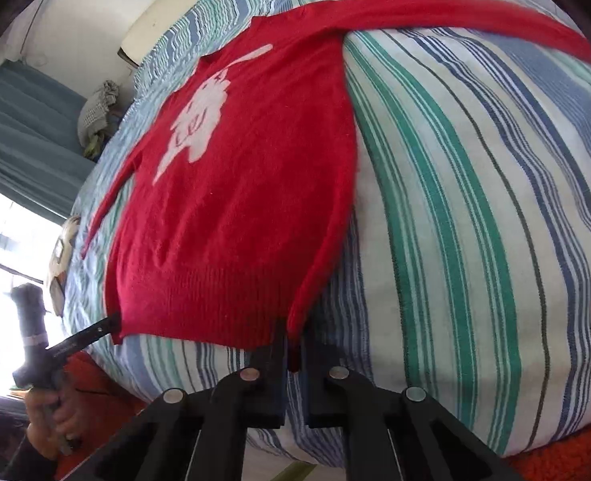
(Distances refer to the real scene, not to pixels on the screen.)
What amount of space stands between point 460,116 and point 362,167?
6.7cm

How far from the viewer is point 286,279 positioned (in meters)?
0.120

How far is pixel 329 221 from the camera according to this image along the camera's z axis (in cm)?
11.7

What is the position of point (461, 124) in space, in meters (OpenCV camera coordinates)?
(0.088, -0.064, 0.099)

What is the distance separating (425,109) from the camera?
4.45 inches

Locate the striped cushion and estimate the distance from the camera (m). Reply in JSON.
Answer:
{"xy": [469, 227], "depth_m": 0.086}

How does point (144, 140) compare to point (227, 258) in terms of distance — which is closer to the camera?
point (227, 258)

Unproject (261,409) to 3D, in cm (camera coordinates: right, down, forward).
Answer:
(-1.0, 5.1, 6.2)

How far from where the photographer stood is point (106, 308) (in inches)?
9.38

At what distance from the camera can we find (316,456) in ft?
0.349

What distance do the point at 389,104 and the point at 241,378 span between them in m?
0.159

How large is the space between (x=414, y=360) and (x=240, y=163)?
0.515 feet

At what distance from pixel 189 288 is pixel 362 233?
0.371 feet

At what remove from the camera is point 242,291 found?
0.129 m

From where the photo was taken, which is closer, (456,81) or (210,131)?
(456,81)

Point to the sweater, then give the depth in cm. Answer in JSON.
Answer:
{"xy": [228, 211], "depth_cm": 15.2}

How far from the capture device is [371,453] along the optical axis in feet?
0.133

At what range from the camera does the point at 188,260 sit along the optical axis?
160 mm

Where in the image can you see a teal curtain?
(20, 131)

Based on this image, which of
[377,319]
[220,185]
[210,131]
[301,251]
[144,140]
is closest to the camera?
[377,319]
